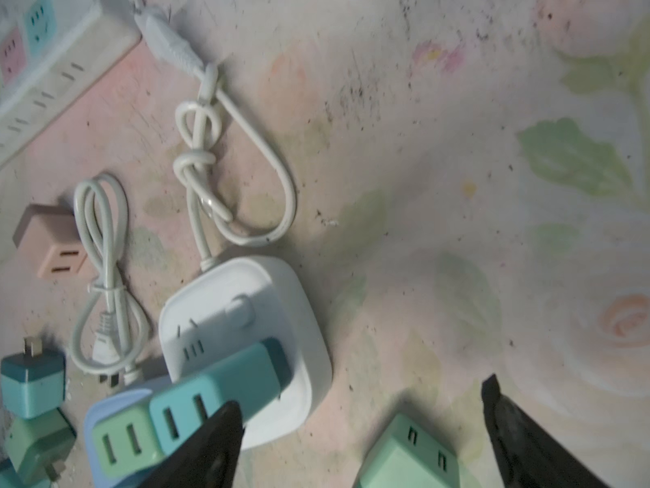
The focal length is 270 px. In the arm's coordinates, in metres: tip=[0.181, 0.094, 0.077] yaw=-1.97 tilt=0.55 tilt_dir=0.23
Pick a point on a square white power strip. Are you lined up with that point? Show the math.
Square white power strip: pixel (243, 303)
Where the gripper would land: (403, 341)
Gap right in the picture ≈ -0.085 m
Gap up in the picture ≈ 0.022 m
Picture right, in the arm's axes = (cos(yaw), sin(yaw)) = (cos(-1.97), sin(-1.97)) = (-0.389, -0.921)
Picture up, in the arm's axes = (-sin(yaw), cos(yaw)) = (0.921, -0.389)
Move = gap right × picture right + gap up × picture up = -0.085 × (-0.389, -0.921) + 0.022 × (0.921, -0.389) = (0.053, 0.070) m
Goal = tip + move = (0.181, 0.094) + (0.053, 0.070) = (0.234, 0.164) m
Length of the move = √(0.053² + 0.070²) = 0.088 m
Lined up (within 0.02 m)? 0.088 ≥ 0.02, so no
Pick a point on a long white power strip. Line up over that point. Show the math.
Long white power strip: pixel (43, 46)
Where the gripper would land: (403, 341)
Gap right in the picture ≈ -0.275 m
Gap up in the picture ≈ 0.196 m
Picture right, in the arm's axes = (cos(yaw), sin(yaw)) = (cos(-1.97), sin(-1.97)) = (-0.389, -0.921)
Picture up, in the arm's axes = (-sin(yaw), cos(yaw)) = (0.921, -0.389)
Move = gap right × picture right + gap up × picture up = -0.275 × (-0.389, -0.921) + 0.196 × (0.921, -0.389) = (0.287, 0.177) m
Goal = tip + move = (0.181, 0.094) + (0.287, 0.177) = (0.468, 0.271) m
Length of the move = √(0.287² + 0.177²) = 0.337 m
Lined up before the move (within 0.02 m)? 0.337 ≥ 0.02, so no
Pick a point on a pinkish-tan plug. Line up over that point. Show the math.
Pinkish-tan plug: pixel (45, 238)
Where the gripper would land: (403, 341)
Gap right in the picture ≈ -0.298 m
Gap up in the picture ≈ 0.058 m
Picture right, in the arm's axes = (cos(yaw), sin(yaw)) = (cos(-1.97), sin(-1.97)) = (-0.389, -0.921)
Picture up, in the arm's axes = (-sin(yaw), cos(yaw)) = (0.921, -0.389)
Move = gap right × picture right + gap up × picture up = -0.298 × (-0.389, -0.921) + 0.058 × (0.921, -0.389) = (0.169, 0.252) m
Goal = tip + move = (0.181, 0.094) + (0.169, 0.252) = (0.350, 0.346) m
Length of the move = √(0.169² + 0.252²) = 0.303 m
Lined up before the move (within 0.02 m)? 0.303 ≥ 0.02, so no
